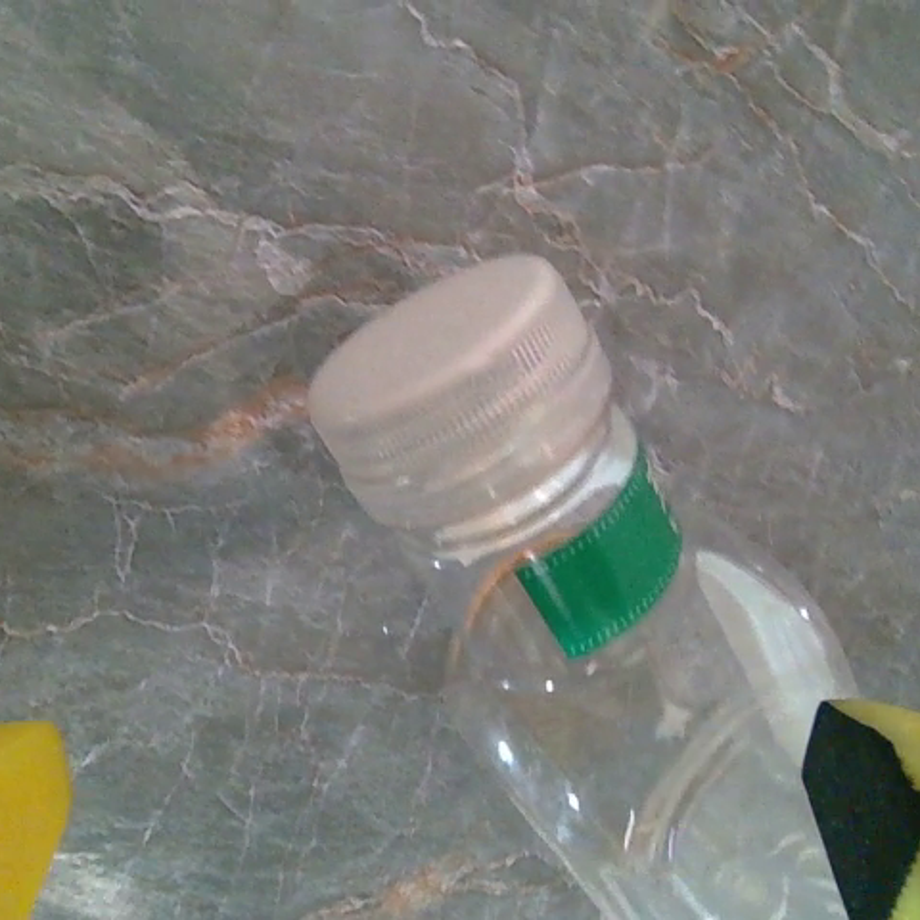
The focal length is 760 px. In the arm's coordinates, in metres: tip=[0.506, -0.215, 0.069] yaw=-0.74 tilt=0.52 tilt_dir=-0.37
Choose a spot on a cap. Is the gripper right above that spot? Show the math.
Cap: at (464, 393)
Spot straight below the gripper: (305, 588)
Gap right in the image ≈ 0.008 m
Gap up in the image ≈ 0.041 m
Image right, in the arm's axes = (cos(yaw), sin(yaw)) = (cos(-0.74), sin(-0.74)) = (0.738, -0.674)
Image up, in the arm's axes = (-sin(yaw), cos(yaw)) = (0.674, 0.738)
Move = gap right * image right + gap up * image up = 0.008 * (0.738, -0.674) + 0.041 * (0.674, 0.738) = (0.034, 0.025) m
Goal = tip + move = (0.506, -0.215) + (0.034, 0.025) = (0.540, -0.190) m
Length of the move = sqrt(0.034^2 + 0.025^2) = 0.042 m
Lined up (within 0.02 m)? 0.042 >= 0.02, so no
